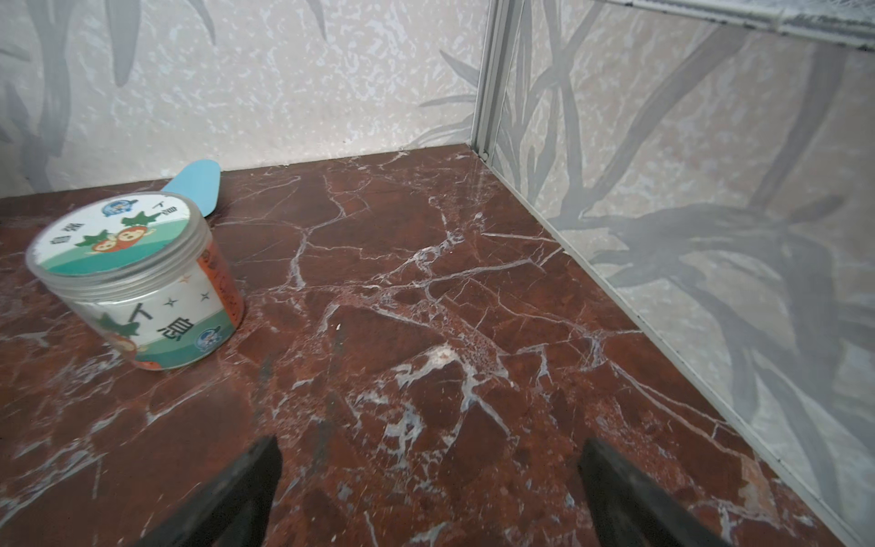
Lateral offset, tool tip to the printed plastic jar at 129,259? left: 163 mm
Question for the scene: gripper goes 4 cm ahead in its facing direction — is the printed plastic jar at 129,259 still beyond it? yep
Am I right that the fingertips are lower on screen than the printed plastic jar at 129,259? yep
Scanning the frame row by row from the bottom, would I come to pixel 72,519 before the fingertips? yep
